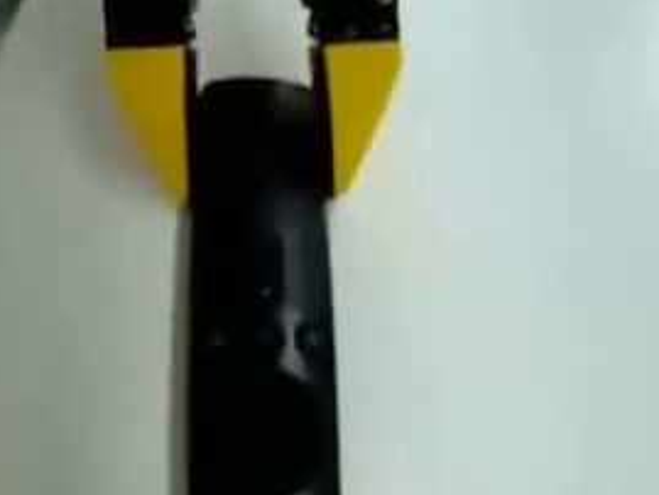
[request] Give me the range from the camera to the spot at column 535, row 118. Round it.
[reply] 19cm.
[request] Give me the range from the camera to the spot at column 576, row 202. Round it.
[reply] 18cm.
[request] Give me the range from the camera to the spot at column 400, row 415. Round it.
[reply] 14cm.
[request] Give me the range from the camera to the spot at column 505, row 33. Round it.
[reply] 21cm.
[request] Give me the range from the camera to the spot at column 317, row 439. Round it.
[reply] 12cm.
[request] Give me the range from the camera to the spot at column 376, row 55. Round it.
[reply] 13cm.
